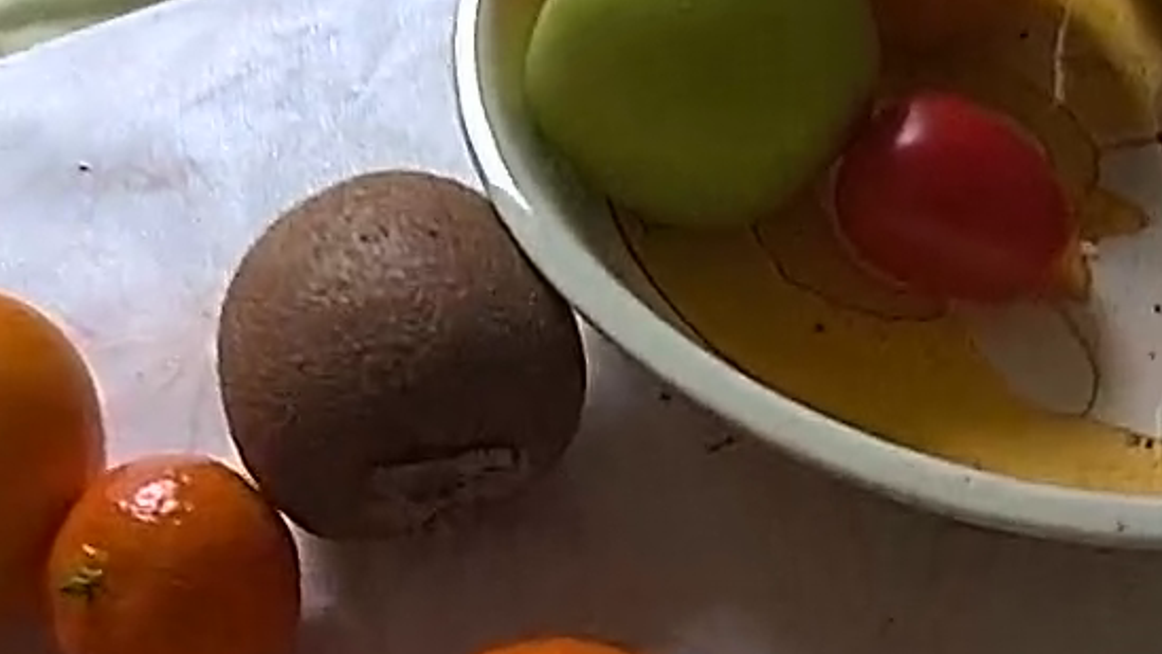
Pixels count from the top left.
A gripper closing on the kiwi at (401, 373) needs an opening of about 4.8 centimetres.
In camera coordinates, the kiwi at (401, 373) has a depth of 16.6 centimetres.
